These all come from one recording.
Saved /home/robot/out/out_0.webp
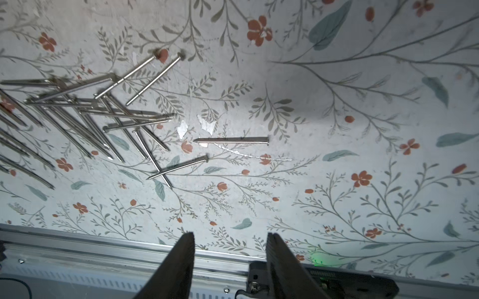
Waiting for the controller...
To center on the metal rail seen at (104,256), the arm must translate left.
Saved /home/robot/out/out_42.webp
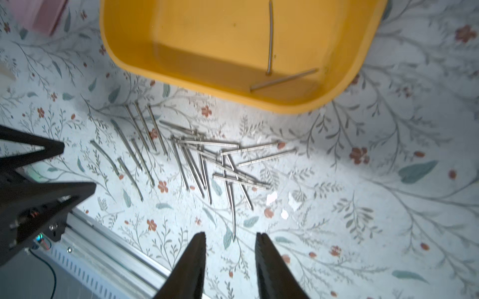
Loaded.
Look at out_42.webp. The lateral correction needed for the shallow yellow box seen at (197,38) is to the left.
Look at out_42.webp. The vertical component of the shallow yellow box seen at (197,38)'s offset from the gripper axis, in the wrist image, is 107 mm up.
